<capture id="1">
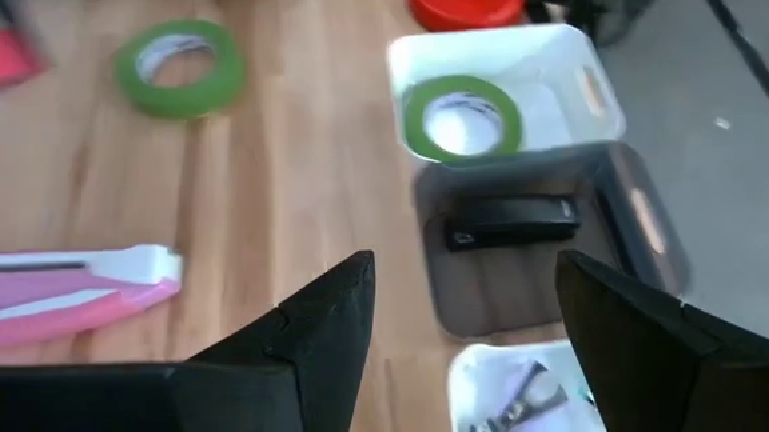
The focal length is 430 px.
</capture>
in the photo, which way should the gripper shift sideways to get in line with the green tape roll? Left
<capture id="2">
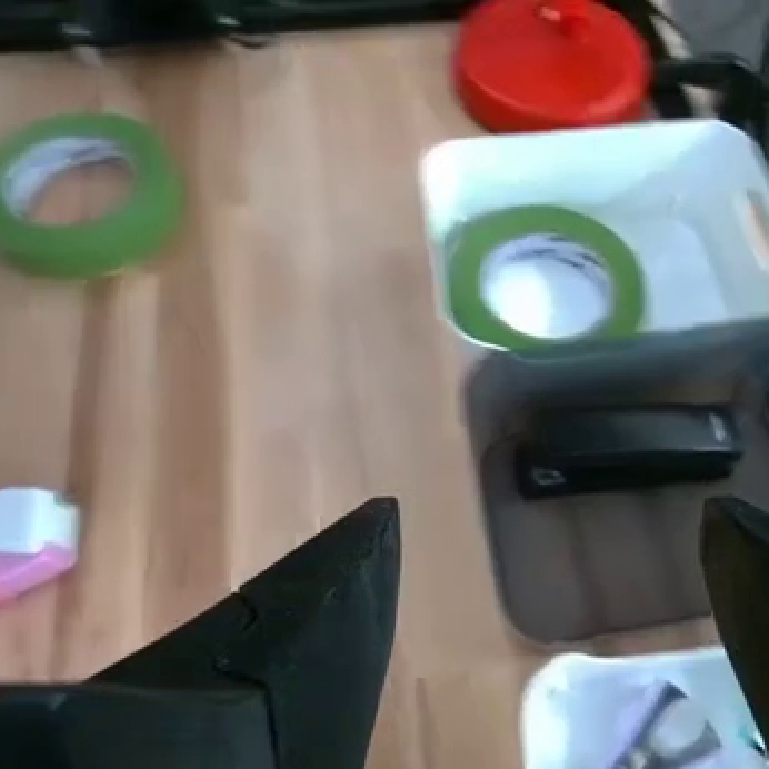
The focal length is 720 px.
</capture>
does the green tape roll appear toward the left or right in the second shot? Left
